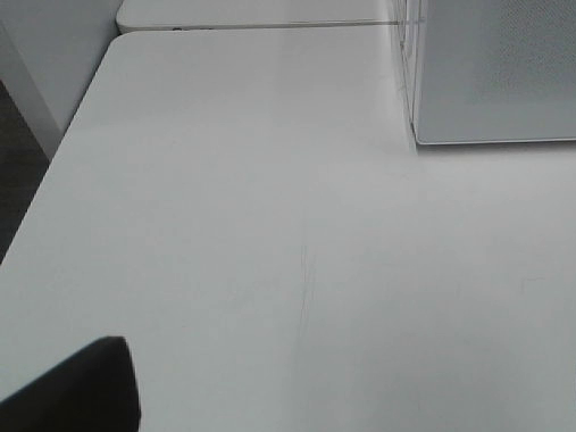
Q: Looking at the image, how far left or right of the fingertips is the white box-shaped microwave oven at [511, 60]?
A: 12.7 cm right, roughly.
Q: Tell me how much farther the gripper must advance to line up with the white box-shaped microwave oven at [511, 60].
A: 37.2 cm.
